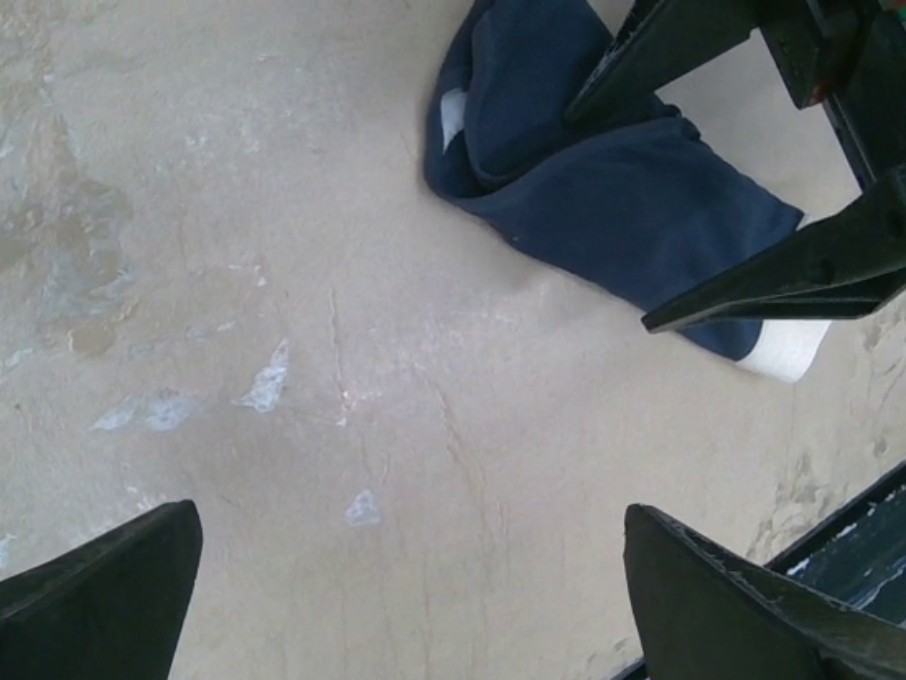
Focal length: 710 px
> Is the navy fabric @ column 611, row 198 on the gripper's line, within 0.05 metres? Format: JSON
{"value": false}
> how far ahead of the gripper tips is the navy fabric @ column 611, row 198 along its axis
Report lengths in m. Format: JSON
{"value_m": 0.18}
